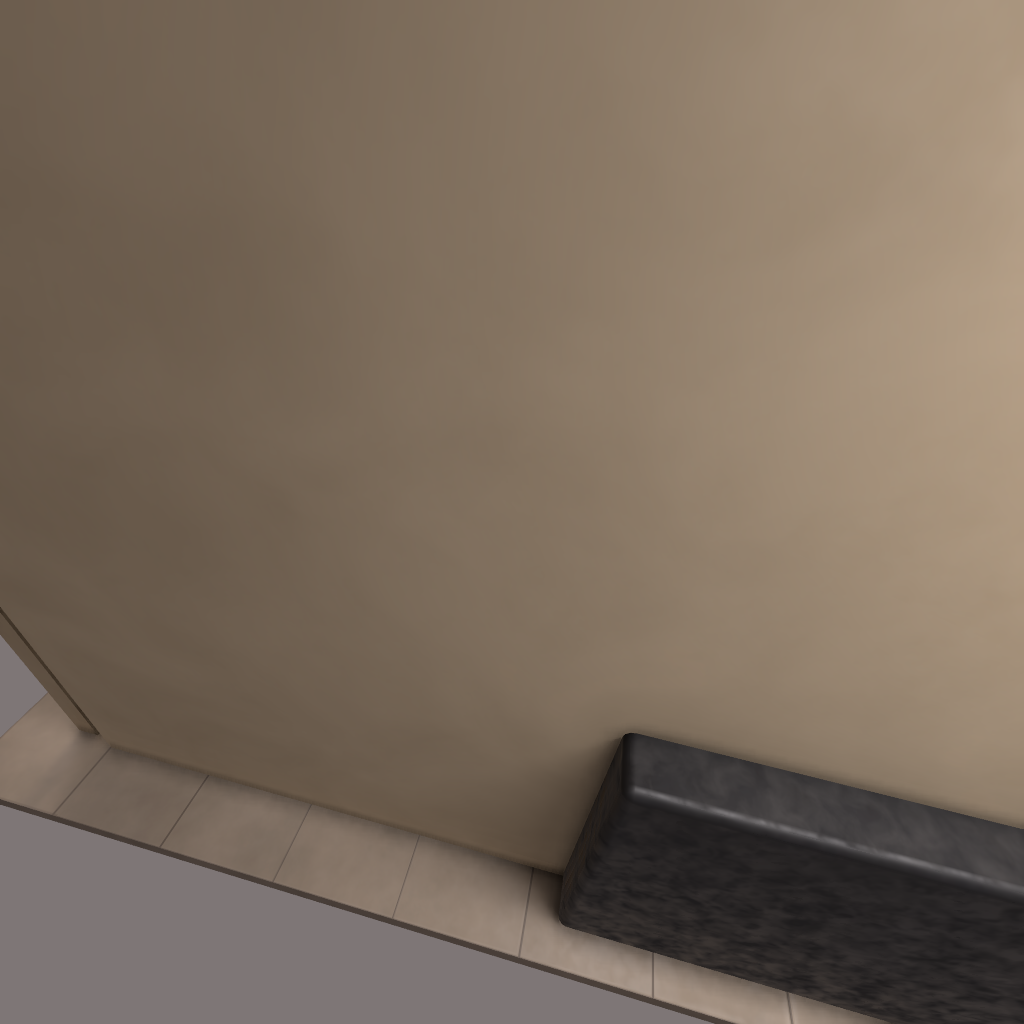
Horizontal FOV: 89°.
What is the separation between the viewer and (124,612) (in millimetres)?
977

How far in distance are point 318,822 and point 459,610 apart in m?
0.967

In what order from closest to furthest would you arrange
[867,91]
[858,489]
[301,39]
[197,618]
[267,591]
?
[867,91] → [301,39] → [858,489] → [267,591] → [197,618]

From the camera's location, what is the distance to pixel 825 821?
0.771m

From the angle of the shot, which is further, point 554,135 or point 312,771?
point 312,771

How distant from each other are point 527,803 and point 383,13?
48.14 inches

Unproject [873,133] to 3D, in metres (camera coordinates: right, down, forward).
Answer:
(0.253, -0.265, 0.361)

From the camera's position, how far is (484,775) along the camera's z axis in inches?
41.72

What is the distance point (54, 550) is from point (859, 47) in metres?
1.228

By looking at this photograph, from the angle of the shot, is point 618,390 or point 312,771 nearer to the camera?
point 618,390

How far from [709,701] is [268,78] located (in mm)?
873

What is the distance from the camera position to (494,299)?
484 millimetres

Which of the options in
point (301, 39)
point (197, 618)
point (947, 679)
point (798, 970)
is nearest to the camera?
point (301, 39)

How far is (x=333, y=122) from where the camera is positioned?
0.427 m

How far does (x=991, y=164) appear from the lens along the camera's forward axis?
0.358 m

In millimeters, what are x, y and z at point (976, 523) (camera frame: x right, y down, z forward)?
(463, 11, 514)

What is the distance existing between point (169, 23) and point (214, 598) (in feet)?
2.473

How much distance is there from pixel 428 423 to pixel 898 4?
47.7cm

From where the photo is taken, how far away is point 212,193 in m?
0.482

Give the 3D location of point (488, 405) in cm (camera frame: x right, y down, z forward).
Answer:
(-2.5, -11.4, 55.2)

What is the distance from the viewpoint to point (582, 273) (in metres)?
0.455

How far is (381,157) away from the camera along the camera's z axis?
17.10 inches

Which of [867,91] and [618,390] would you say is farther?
[618,390]
